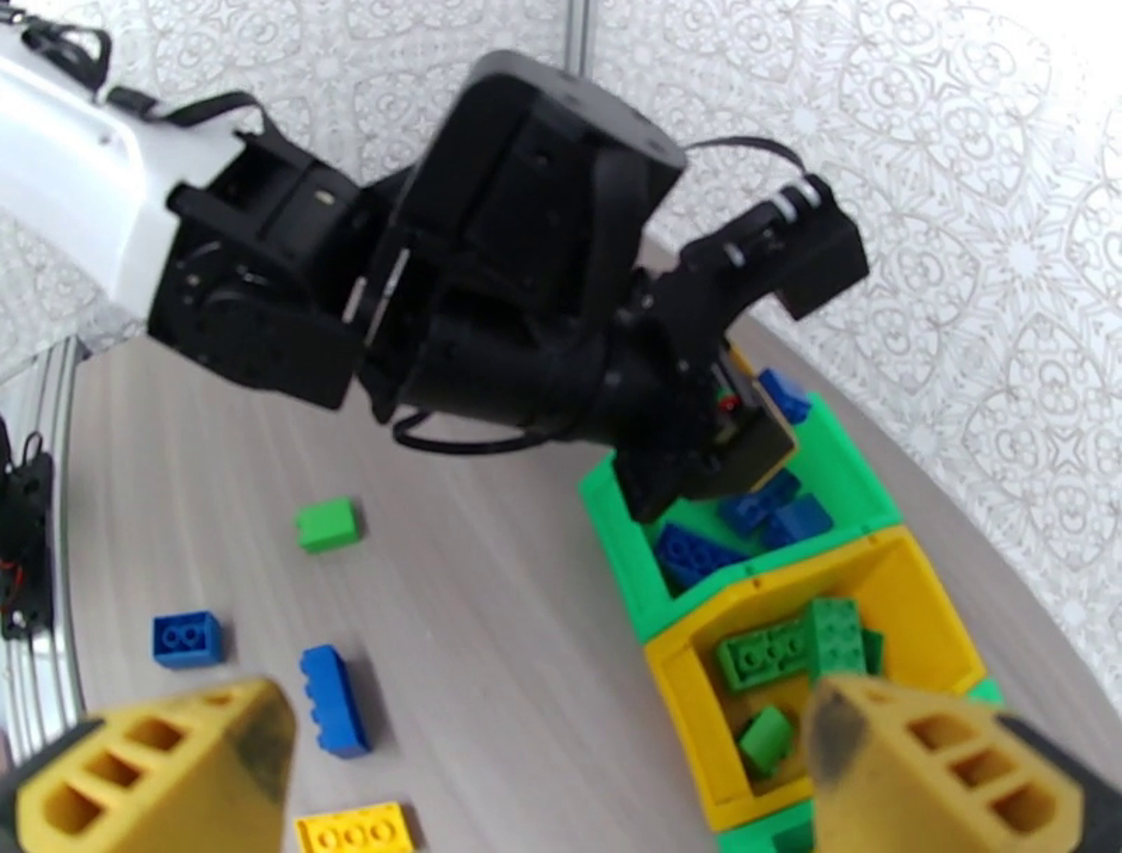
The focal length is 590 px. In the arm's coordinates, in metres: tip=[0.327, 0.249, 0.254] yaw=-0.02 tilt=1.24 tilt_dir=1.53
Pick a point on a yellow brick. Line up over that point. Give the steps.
Yellow brick: pixel (356, 829)
Spot straight below the gripper: (540, 829)
Offset right in the picture ≈ -0.101 m
Offset up in the picture ≈ -0.011 m
Picture right, in the arm's axes = (cos(yaw), sin(yaw)) = (cos(-0.02), sin(-0.02)) = (1.000, -0.020)
Picture up, in the arm's axes = (-sin(yaw), cos(yaw)) = (0.020, 1.000)
Move = offset right × picture right + offset up × picture up = -0.101 × (1.000, -0.020) + (-0.011) × (0.020, 1.000) = (-0.101, -0.009) m
New position = tip + move = (0.327, 0.249) + (-0.101, -0.009) = (0.226, 0.240) m
Distance to move = √((-0.101)² + (-0.009)²) = 0.101 m
Already lined up (within 0.02 m)? 0.101 ≥ 0.02, so no
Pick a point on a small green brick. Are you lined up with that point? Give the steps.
Small green brick: pixel (328, 524)
Spot straight below the gripper: (540, 829)
Offset right in the picture ≈ -0.147 m
Offset up in the picture ≈ 0.190 m
Picture right, in the arm's axes = (cos(yaw), sin(yaw)) = (cos(-0.02), sin(-0.02)) = (1.000, -0.020)
Picture up, in the arm's axes = (-sin(yaw), cos(yaw)) = (0.020, 1.000)
Move = offset right × picture right + offset up × picture up = -0.147 × (1.000, -0.020) + 0.190 × (0.020, 1.000) = (-0.143, 0.193) m
New position = tip + move = (0.327, 0.249) + (-0.143, 0.193) = (0.184, 0.442) m
Distance to move = √((-0.143)² + 0.193²) = 0.240 m
Lined up (within 0.02 m)? 0.240 ≥ 0.02, so no
